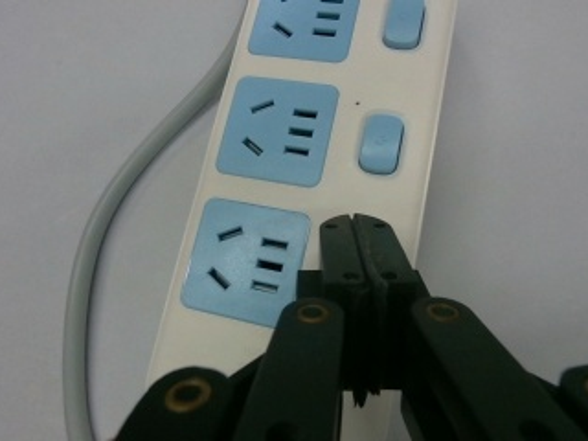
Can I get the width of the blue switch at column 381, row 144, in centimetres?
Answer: 1.1 cm.
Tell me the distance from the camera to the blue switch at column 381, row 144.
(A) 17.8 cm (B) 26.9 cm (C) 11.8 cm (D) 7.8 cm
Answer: (C)
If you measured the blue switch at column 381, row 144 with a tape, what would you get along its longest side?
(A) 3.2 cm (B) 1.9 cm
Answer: (B)
